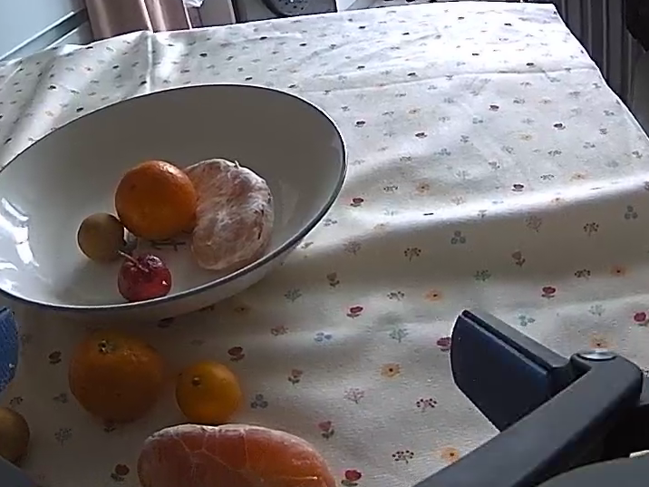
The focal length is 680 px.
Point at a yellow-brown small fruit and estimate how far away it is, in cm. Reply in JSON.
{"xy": [101, 235], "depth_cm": 34.8}
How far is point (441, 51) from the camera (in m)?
0.511
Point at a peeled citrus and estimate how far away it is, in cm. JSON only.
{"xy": [231, 212], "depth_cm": 33.8}
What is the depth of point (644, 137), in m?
0.354
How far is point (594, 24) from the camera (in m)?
1.159
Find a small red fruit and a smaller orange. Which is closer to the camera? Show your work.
Small red fruit: at (143, 277), depth ≈ 30.7 cm
Smaller orange: at (209, 392), depth ≈ 24.8 cm
Comparison: 24.8 < 30.7
Closer to the camera: smaller orange
